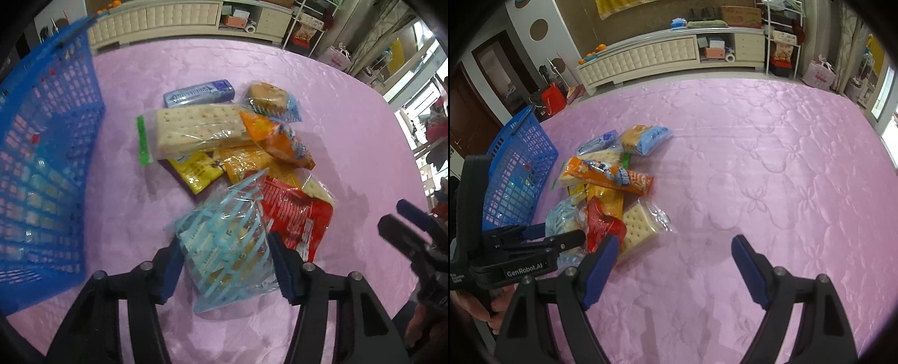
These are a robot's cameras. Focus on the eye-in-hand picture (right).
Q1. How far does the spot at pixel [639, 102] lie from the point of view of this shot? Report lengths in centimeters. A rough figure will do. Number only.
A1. 33

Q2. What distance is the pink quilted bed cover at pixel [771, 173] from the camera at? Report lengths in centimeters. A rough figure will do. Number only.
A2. 20

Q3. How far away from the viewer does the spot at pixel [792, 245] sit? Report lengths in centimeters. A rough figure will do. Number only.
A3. 15

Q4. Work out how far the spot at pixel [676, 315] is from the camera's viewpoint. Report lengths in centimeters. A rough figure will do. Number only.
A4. 14

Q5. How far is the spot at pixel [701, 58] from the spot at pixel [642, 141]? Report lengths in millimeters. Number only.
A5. 1429

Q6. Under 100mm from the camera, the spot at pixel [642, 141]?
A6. No

